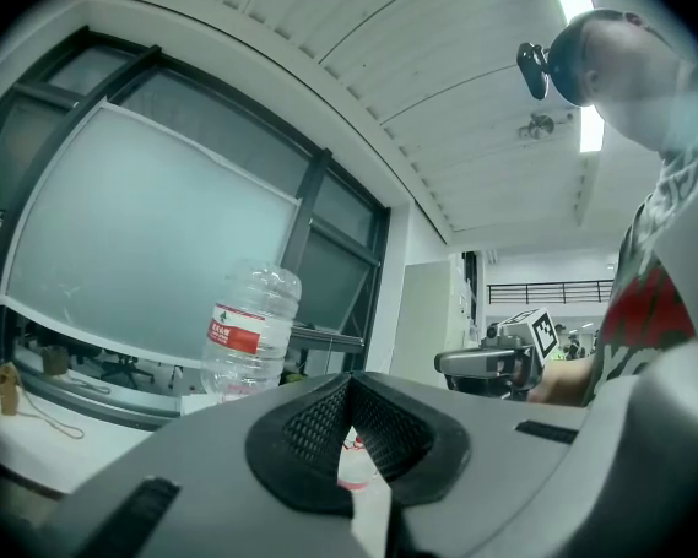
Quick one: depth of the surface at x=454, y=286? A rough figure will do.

Around 137 cm

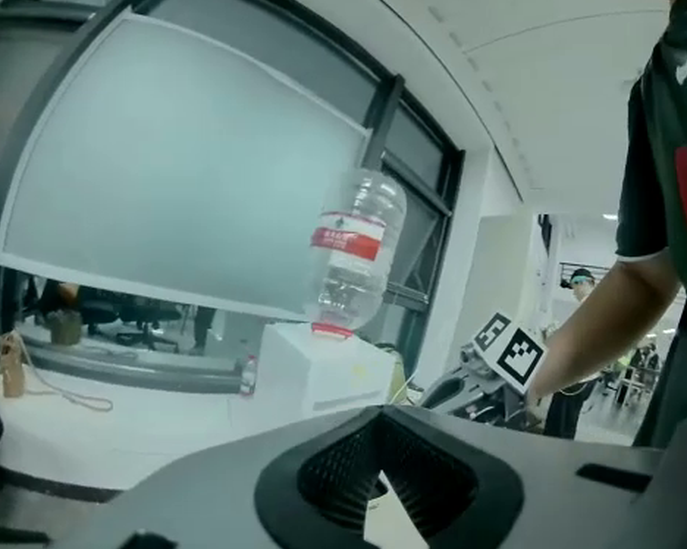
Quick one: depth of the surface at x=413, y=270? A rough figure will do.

Around 184 cm

